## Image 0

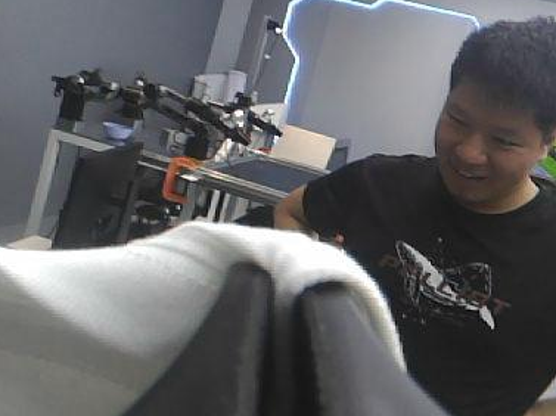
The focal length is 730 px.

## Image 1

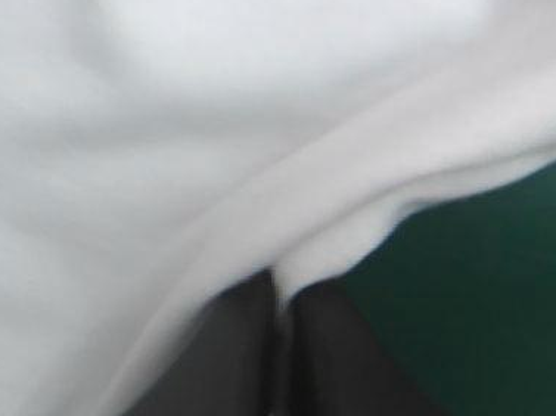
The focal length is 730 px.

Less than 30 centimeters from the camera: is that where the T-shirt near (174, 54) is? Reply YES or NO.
YES

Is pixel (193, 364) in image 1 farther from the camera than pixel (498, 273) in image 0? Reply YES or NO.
NO

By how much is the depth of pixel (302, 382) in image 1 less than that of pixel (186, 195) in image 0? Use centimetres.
334.5 centimeters

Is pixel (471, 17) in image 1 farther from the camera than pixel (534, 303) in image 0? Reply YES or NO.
NO

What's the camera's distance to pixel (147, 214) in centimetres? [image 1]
~13.4 centimeters

